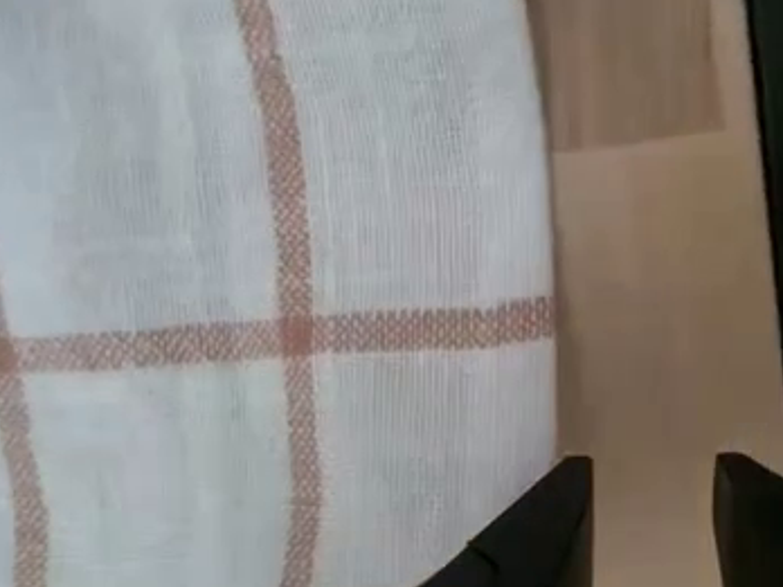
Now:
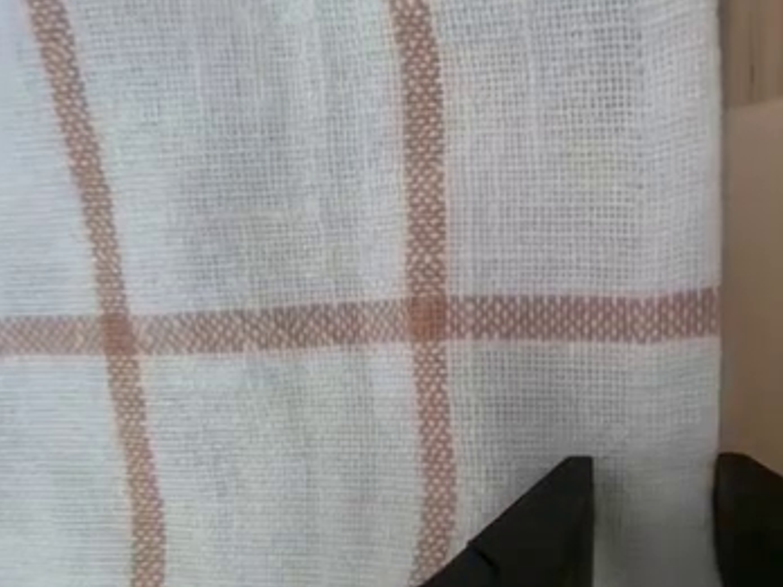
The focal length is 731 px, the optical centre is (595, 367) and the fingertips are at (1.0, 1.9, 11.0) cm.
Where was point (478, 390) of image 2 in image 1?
[341, 398]
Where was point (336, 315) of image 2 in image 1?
[209, 335]
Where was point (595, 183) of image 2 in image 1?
[440, 212]
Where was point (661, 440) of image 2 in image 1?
[502, 437]
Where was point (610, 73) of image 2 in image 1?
[447, 116]
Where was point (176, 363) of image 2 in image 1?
[59, 380]
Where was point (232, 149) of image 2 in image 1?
[104, 186]
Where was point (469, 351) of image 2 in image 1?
[331, 364]
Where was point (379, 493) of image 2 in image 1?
[251, 495]
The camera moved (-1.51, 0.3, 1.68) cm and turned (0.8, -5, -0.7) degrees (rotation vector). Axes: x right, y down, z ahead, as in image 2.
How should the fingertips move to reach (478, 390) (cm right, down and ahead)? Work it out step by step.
Same point in image 1: (341, 398)
Lens distortion: small
Corrected for the turn = (341, 398) rotated by (-0.8, 5, 0.7) degrees = (410, 405)
Parallax in x = 410 - 478 = -68 px
Pixels from centre = 410 - 595 = -185 px
Depth = (focal length * move right - pixels from centre * move ahead) / parallax = (731 * (-1.51) - (-185) * 1.68) / (-68) = (-1103.81 - (-310.8)) / (-68) = -793.01 / (-68) = 11.7 cm
Right of the camera = (x - centre x) * depth / focal length = (478 - 595) * 11.7 / 731 = -1.9 cm
Down from the camera = (y - centre y) * depth / focal length = (390 - 367) * 11.7 / 731 = 0.4 cm
From the fingertips = (right, down, depth) - fingertips = (-1.9, 0.4, 11.7) - (1.0, 1.9, 11.0) = (-2.9, -1.5, 0.7) cm
If I closed now, would that point be between the fingertips? maybe
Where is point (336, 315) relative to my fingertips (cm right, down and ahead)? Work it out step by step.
Same point in image 1: (209, 335)
Lens distortion: small
Corrected for the turn = (209, 335) rotated by (-0.8, 5, 0.7) degrees = (288, 342)
Parallax in x = 288 - 336 = -48 px
Pixels from centre = 288 - 595 = -307 px
Depth = (focal length * move right - pixels from centre * move ahead) / parallax = (731 * (-1.51) - (-307) * 1.68) / (-48) = (-1103.81 - (-515.76)) / (-48) = -588.05 / (-48) = 12.3 cm
Right of the camera = (x - centre x) * depth / focal length = (336 - 595) * 12.3 / 731 = -4.4 cm
Down from the camera = (y - centre y) * depth / focal length = (315 - 367) * 12.3 / 731 = -0.9 cm
From the fingertips = (right, down, depth) - fingertips = (-4.4, -0.9, 12.3) - (1.0, 1.9, 11.0) = (-5.4, -2.8, 1.3) cm
If I closed now, would that point be between the fingertips? no
